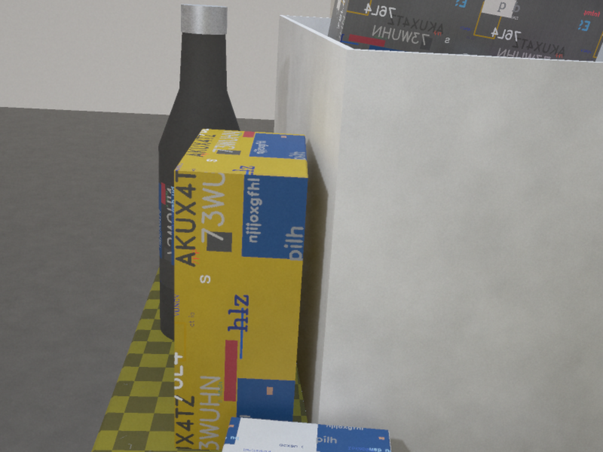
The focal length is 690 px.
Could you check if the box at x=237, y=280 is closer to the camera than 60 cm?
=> Yes.
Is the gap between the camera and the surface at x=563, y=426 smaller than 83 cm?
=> Yes.
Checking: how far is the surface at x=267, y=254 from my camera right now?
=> ~34 cm.
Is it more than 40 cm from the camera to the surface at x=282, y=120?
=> Yes.
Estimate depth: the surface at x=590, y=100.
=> ~33 cm.
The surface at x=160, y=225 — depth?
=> ~48 cm.
